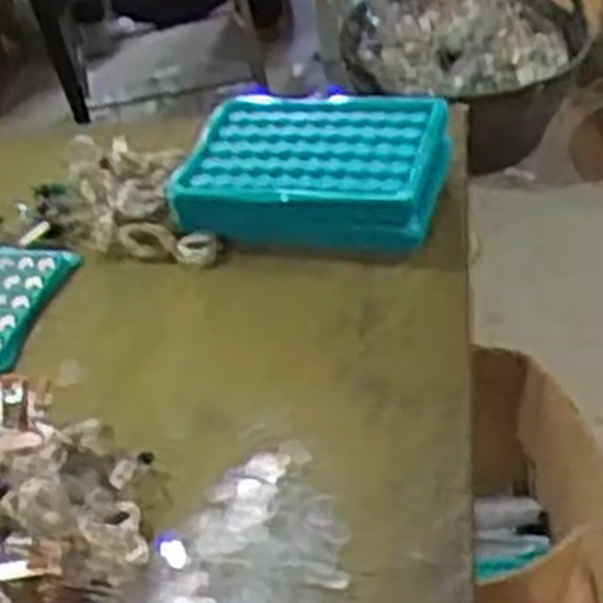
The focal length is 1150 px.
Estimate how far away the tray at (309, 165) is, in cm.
61.5
